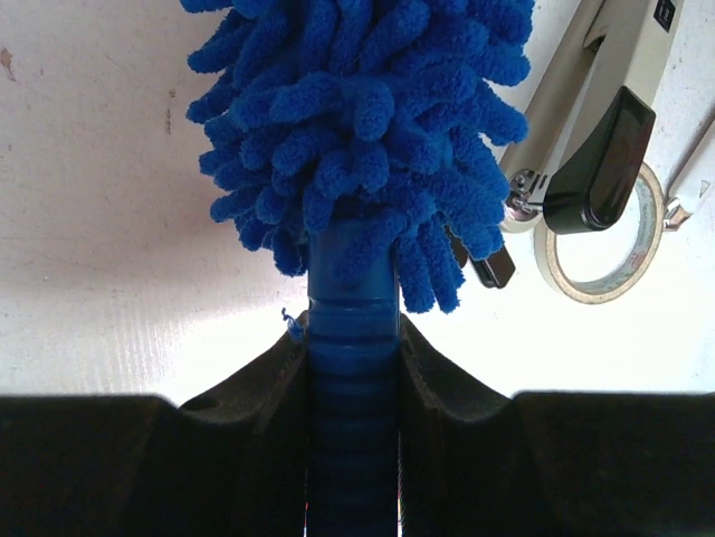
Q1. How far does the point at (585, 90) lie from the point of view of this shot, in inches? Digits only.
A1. 8.4

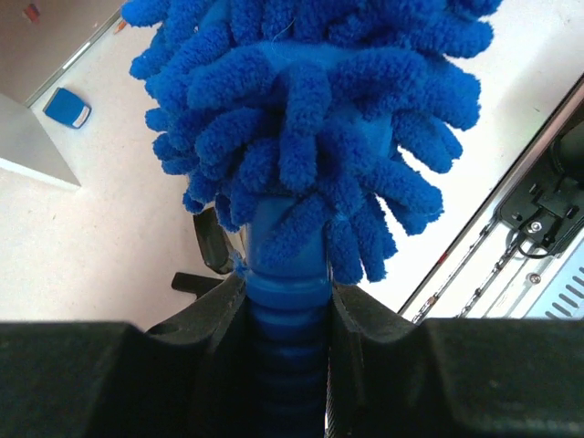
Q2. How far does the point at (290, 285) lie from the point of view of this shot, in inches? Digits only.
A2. 4.0

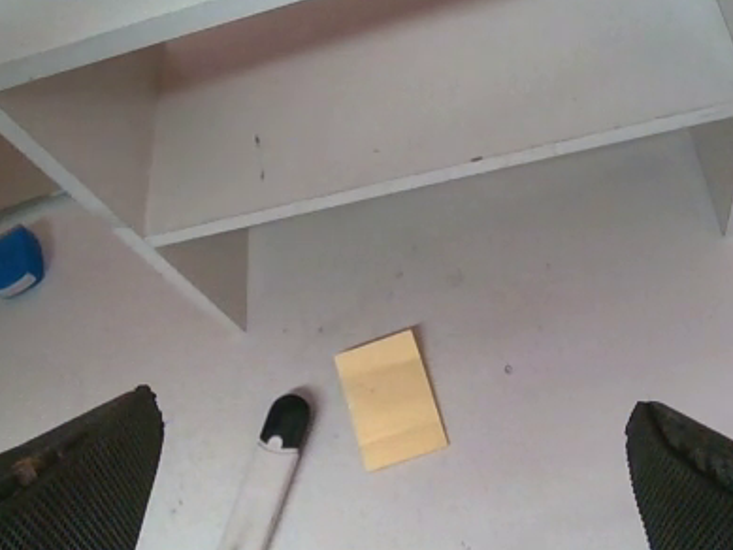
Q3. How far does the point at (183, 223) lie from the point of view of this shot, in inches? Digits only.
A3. 16.0

